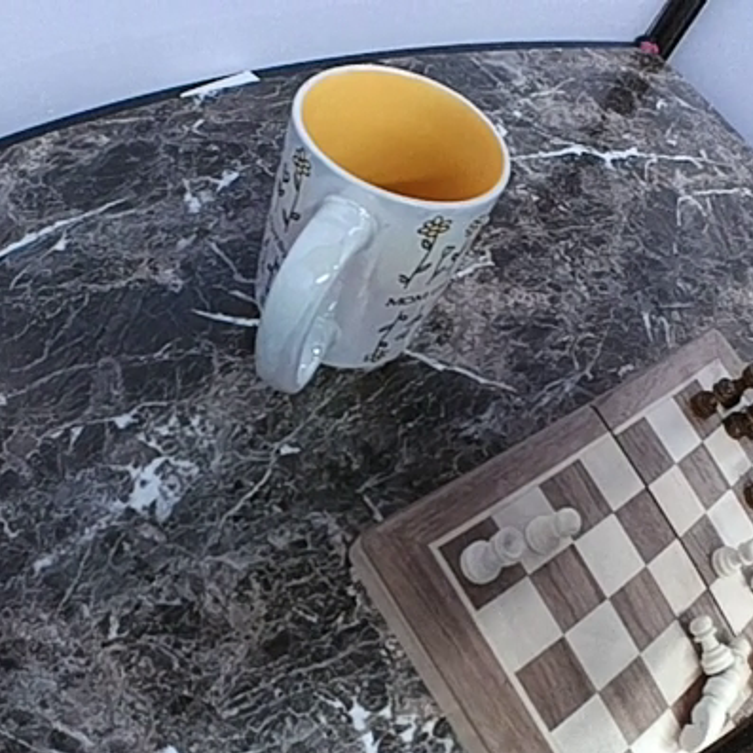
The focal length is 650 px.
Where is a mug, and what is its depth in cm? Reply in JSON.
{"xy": [393, 171], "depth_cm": 27.5}
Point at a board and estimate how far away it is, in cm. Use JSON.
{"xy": [562, 674], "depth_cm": 25.3}
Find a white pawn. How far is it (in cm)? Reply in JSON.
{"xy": [714, 653], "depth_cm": 25.7}
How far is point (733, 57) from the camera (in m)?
0.575
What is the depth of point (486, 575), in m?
0.254
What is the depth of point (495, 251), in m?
0.376
